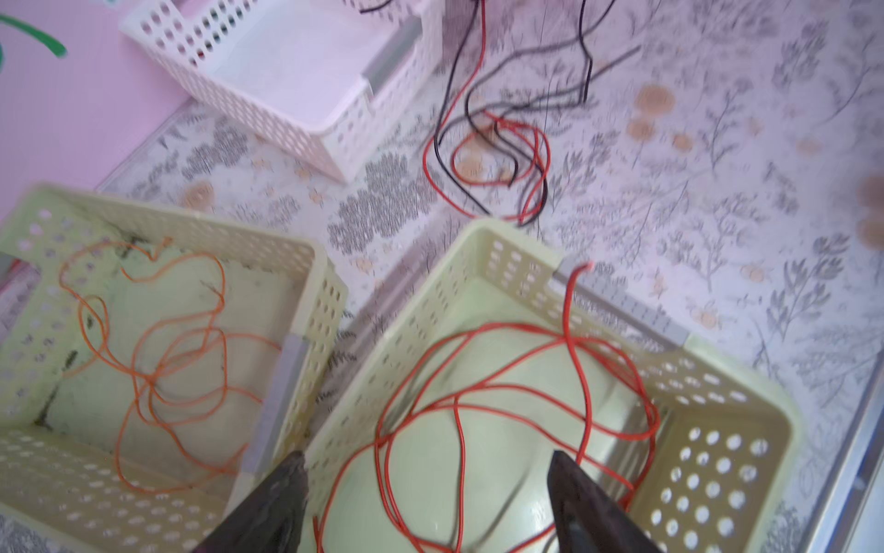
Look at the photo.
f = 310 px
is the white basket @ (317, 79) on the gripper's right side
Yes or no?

No

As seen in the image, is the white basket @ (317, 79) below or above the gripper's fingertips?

Above

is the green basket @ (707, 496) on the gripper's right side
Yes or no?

Yes

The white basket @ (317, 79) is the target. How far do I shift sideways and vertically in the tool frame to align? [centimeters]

13.2 cm to the left; 13.4 cm up

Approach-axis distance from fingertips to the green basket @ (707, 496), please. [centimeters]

About 4.7 cm

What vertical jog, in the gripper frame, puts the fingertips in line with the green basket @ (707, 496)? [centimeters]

9.4 cm down

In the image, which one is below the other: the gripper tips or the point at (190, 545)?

The point at (190, 545)

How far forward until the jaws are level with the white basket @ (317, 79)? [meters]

About 0.388 m

